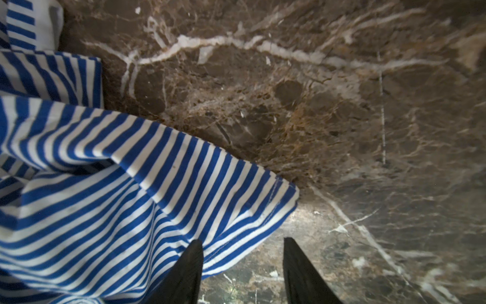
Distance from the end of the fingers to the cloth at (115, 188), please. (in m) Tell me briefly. Approximately 0.084m.
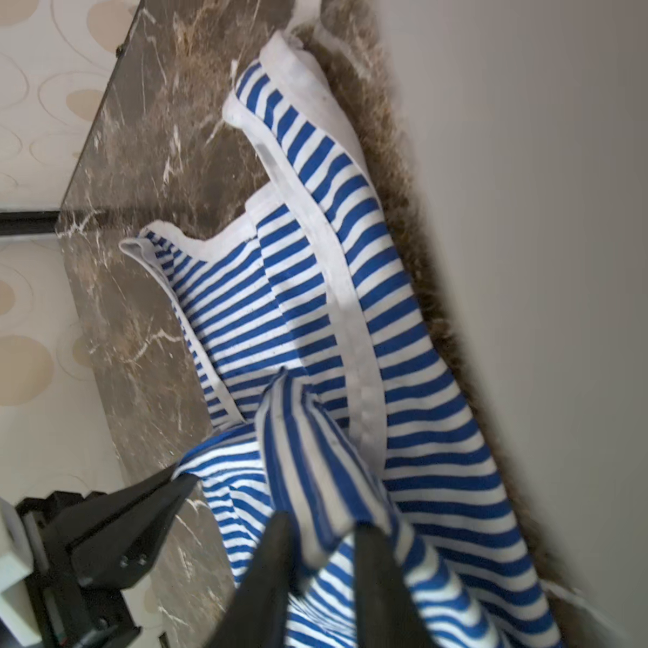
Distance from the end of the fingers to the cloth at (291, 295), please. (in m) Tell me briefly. Approximately 0.108m.
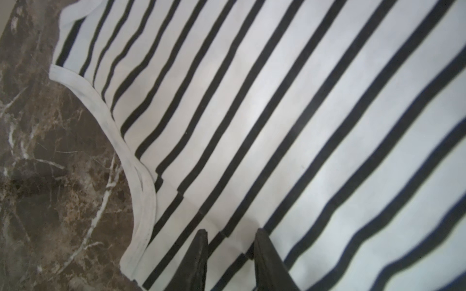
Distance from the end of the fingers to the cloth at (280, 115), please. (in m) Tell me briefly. Approximately 0.072m.
